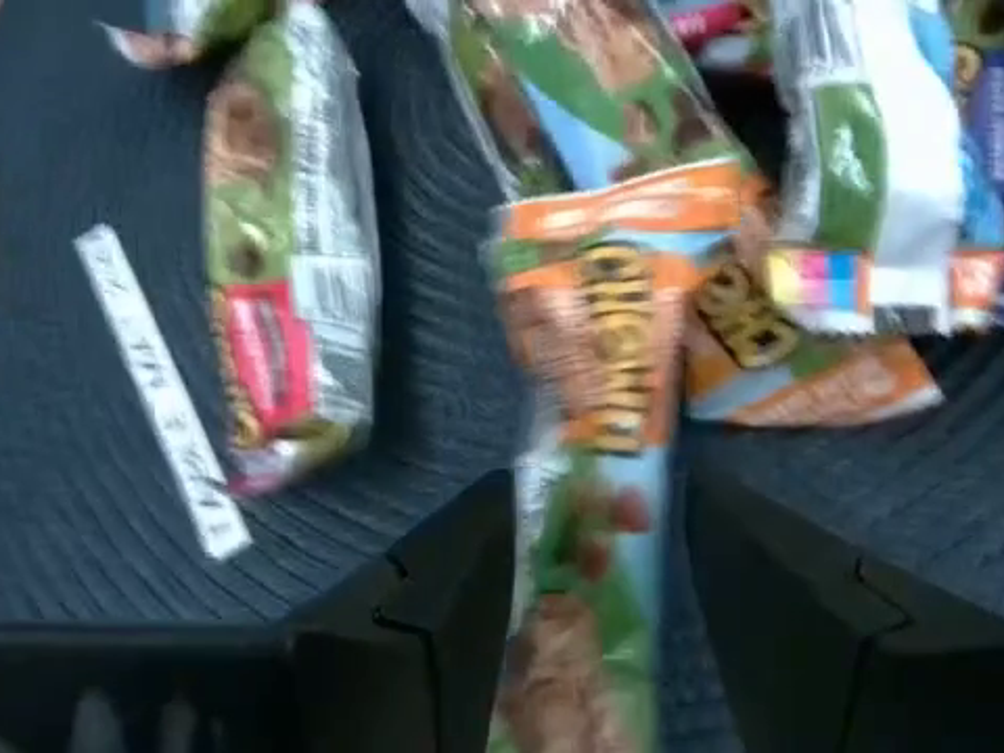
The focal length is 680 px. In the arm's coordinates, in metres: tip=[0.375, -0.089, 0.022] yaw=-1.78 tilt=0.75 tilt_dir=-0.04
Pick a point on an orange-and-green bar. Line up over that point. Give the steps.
Orange-and-green bar: pixel (590, 398)
Spot straight below the gripper: (607, 502)
Error right in the image ≈ -0.001 m
Error up in the image ≈ 0.015 m
Image right, in the arm's axes = (cos(yaw), sin(yaw)) = (cos(-1.78), sin(-1.78)) = (-0.208, -0.978)
Image up, in the arm's axes = (-sin(yaw), cos(yaw)) = (0.978, -0.208)
Move = error right * image right + error up * image up = -0.001 * (-0.208, -0.978) + 0.015 * (0.978, -0.208) = (0.015, -0.002) m
New position = tip + move = (0.375, -0.089) + (0.015, -0.002) = (0.390, -0.091) m
Distance to move = sqrt(0.015^2 + (-0.002)^2) = 0.015 m
Lined up to begin with (within 0.02 m)? 0.015 < 0.02, so yes
